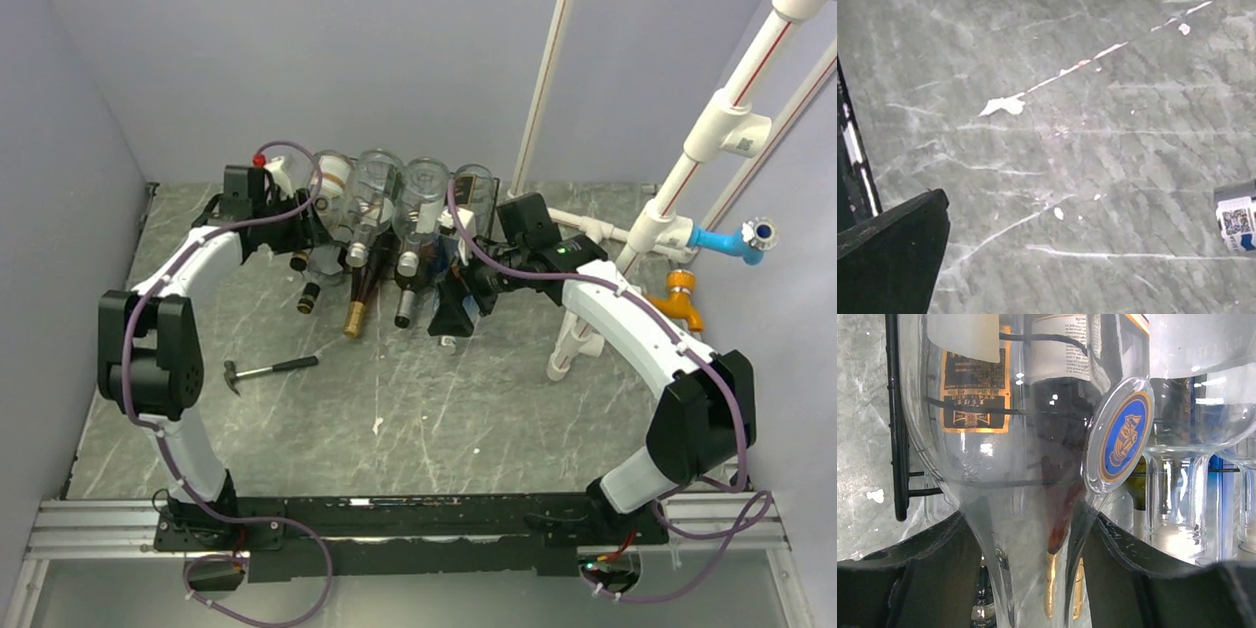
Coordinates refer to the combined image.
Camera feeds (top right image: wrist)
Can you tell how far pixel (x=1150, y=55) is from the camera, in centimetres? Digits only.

33.5

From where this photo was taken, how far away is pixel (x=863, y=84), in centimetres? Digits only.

43.4

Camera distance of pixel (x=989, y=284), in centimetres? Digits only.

38.1

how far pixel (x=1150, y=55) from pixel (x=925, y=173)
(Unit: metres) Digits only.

0.183

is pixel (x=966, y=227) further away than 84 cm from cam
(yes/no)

no

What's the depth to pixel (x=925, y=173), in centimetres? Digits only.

40.7

